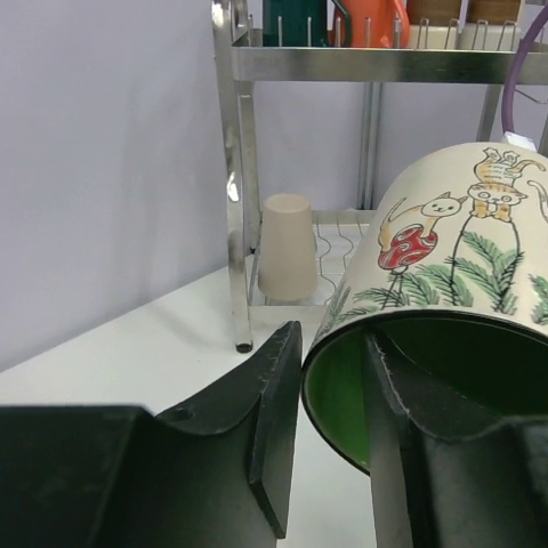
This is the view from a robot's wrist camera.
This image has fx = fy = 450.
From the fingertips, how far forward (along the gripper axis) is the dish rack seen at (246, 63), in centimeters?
35.5 cm
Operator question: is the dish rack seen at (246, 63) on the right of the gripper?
No
